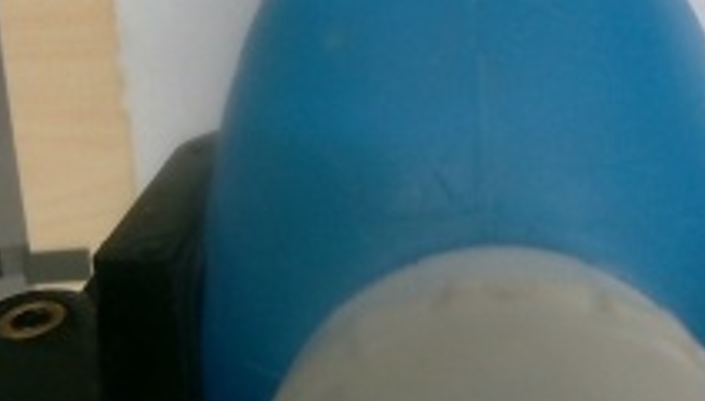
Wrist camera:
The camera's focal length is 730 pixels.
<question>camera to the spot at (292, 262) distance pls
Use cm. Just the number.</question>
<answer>7.0</answer>
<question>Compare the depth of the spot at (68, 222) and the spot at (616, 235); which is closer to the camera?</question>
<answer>spot at (616, 235)</answer>
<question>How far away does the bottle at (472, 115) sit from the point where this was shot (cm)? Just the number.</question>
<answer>6.9</answer>
